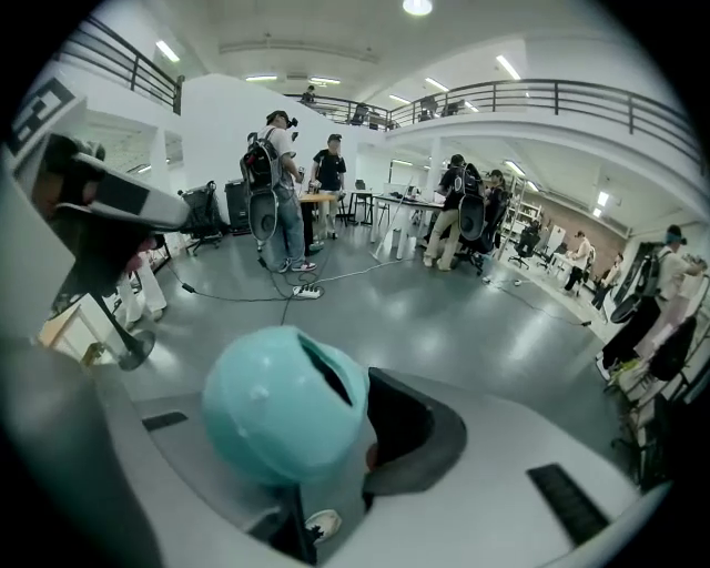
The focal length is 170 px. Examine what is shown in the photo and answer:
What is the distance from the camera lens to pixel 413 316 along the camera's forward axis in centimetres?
134.4

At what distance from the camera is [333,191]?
250.2 cm

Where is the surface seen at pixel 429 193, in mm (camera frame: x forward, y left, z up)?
(2426, -1215, 1472)

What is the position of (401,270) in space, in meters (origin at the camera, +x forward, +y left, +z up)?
(1.990, -0.550, 0.160)

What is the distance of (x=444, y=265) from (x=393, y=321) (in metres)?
1.23

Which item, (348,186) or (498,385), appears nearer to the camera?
(498,385)

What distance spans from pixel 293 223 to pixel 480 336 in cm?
202.1

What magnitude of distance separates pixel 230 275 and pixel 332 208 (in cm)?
180.6

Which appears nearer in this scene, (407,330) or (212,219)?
(407,330)

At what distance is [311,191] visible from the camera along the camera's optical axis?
237.4 cm

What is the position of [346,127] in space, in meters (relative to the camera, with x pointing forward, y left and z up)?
(3.401, 0.233, 4.045)

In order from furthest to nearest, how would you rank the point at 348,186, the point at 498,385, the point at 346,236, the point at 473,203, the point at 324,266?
the point at 348,186, the point at 346,236, the point at 324,266, the point at 473,203, the point at 498,385

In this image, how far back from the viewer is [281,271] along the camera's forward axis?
1.79m

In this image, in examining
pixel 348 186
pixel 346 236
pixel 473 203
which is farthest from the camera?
pixel 348 186

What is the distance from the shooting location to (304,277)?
5.697ft

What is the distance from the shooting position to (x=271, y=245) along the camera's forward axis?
1.69 metres

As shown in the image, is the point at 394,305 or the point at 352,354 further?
the point at 394,305

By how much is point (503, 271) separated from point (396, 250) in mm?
1833

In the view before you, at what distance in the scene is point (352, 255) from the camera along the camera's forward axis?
2.27 m

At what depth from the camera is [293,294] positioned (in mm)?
1495

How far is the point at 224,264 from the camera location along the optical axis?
1.93 meters

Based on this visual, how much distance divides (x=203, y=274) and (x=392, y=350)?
2.34 metres

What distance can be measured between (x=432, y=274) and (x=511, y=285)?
1277mm
